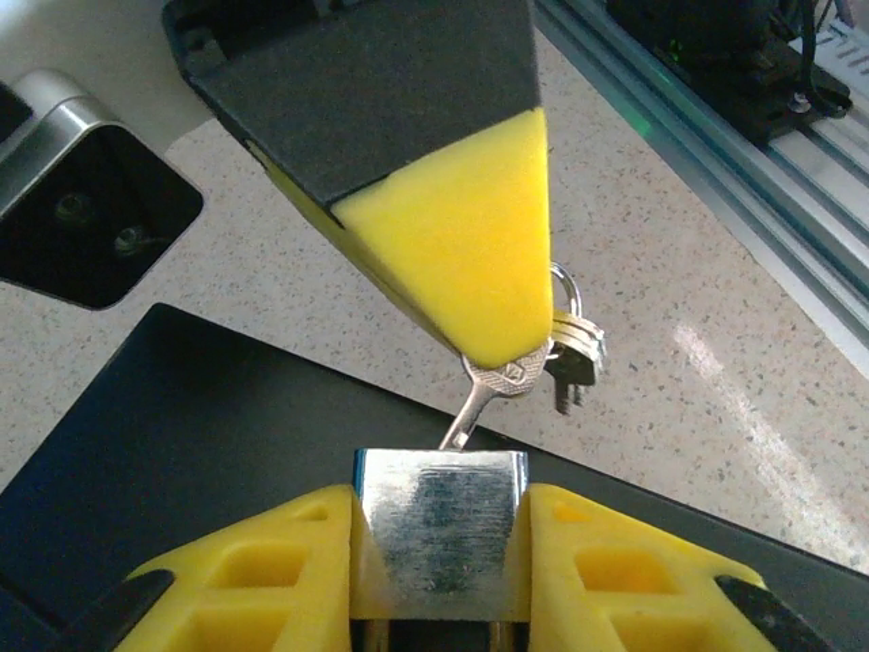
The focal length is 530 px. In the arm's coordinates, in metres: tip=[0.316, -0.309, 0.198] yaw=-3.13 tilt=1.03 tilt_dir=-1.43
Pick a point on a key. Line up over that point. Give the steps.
Key: pixel (575, 363)
Going straight down, the gripper lands at: (441, 519)
Offset right in the image ≈ 0.026 m
Offset up in the image ≈ 0.026 m
Image right, in the arm's axes = (cos(yaw), sin(yaw)) = (cos(-3.13), sin(-3.13)) = (-1.000, -0.012)
Image up, in the arm's axes = (-sin(yaw), cos(yaw)) = (0.012, -1.000)
Move = offset right · image right + offset up · image up = 0.026 · (-1.000, -0.012) + 0.026 · (0.012, -1.000) = (-0.026, -0.026) m
New position = tip + move = (0.316, -0.309) + (-0.026, -0.026) = (0.290, -0.335) m
Length of the move = √((-0.026)² + (-0.026)²) = 0.037 m
Lined up to begin with (within 0.02 m)? 0.037 ≥ 0.02, so no
